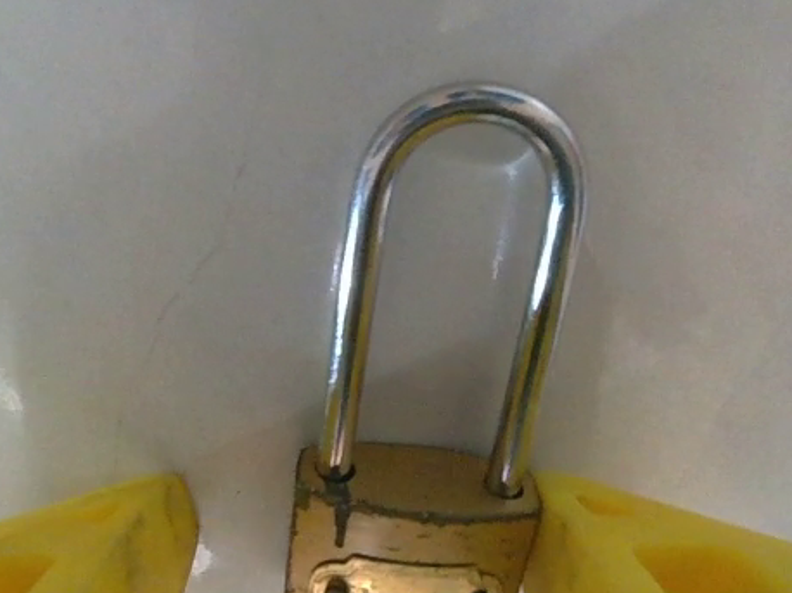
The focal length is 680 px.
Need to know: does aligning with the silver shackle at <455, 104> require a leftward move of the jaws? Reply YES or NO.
NO
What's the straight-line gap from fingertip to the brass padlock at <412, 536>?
Looks like 0.7 inches.
